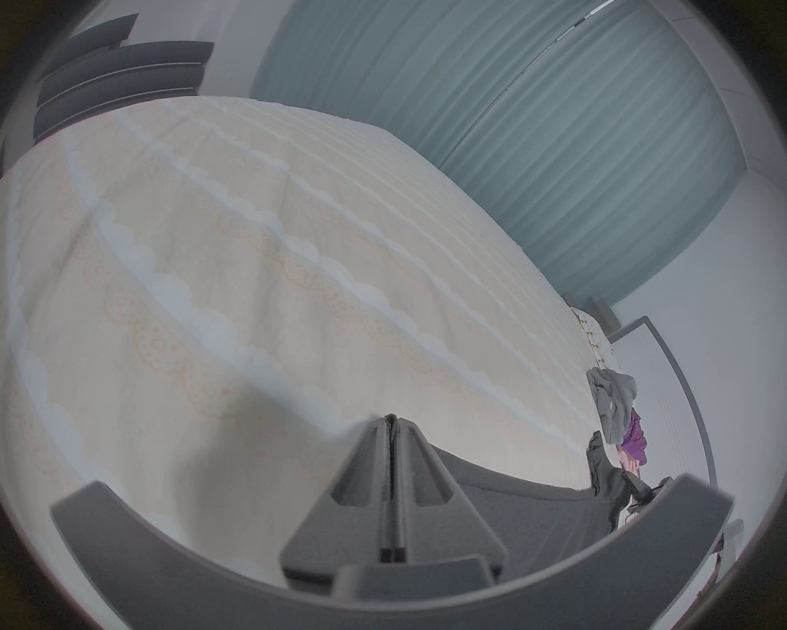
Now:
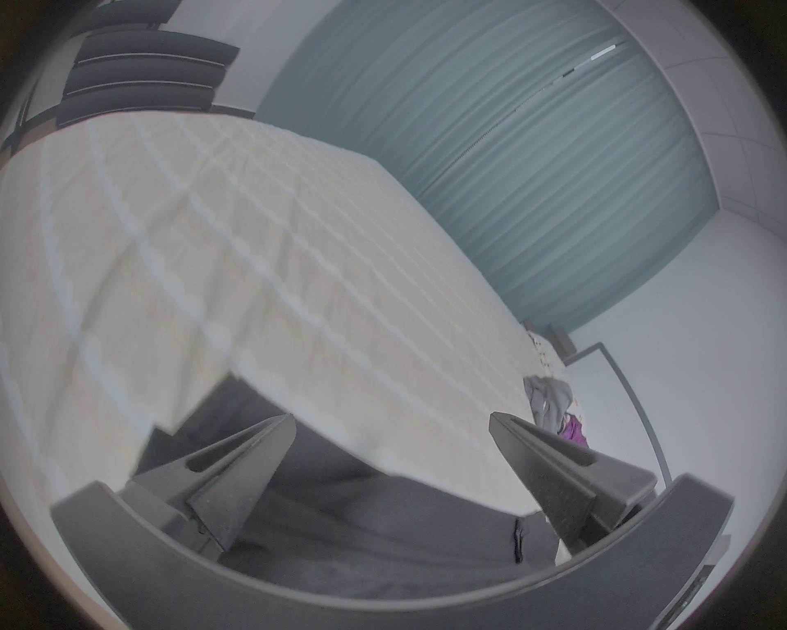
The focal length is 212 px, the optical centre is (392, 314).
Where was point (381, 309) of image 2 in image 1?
[459, 351]
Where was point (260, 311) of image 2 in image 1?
[236, 466]
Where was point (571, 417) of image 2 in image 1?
[631, 412]
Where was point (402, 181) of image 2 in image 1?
[417, 153]
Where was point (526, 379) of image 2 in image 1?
[589, 375]
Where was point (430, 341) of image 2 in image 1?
[519, 376]
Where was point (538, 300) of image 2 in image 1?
[578, 272]
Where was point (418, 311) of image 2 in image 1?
[496, 330]
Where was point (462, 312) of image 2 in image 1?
[528, 309]
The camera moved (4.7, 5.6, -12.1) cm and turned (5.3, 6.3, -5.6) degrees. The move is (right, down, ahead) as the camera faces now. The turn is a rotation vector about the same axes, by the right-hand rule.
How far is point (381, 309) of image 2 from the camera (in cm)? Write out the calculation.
In image 1: (459, 351)
Lens distortion: small
Without the rotation = (459, 351) rotated by (-5.3, -6.3, 5.6) degrees = (430, 376)
Shift in y = 376 - 309 = 67 px
Pixels from centre = 376 - 314 = 62 px
Depth = (focal length × move down - pixels from centre × move ahead) / shift = (212 × 5.6 - 62 × (-12.1)) / 67 = (1187.2 - (-750.2)) / 67 = 1937.4 / 67 = 28.9 cm
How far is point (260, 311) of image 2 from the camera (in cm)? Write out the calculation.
In image 1: (236, 466)
Lens distortion: too large to triangulate
Depth by eye ≈ 16.4 cm
